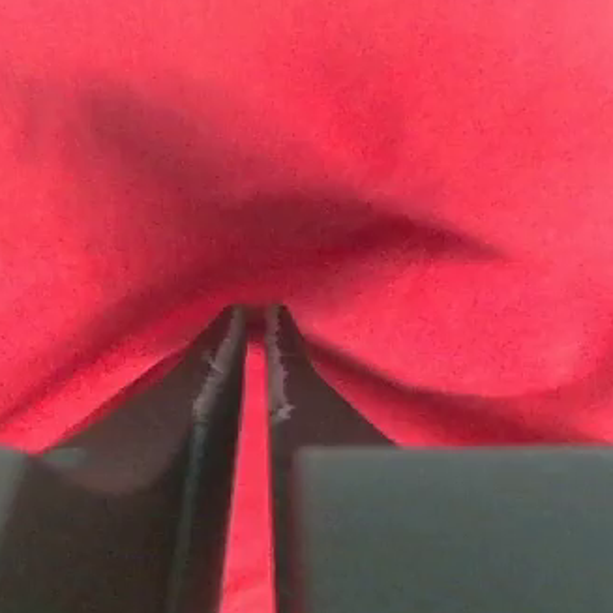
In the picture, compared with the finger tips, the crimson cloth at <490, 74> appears higher.
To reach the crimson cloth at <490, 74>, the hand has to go right.
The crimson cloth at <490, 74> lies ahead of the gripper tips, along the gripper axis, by 0.034 metres.
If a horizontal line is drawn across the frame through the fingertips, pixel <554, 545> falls below it.
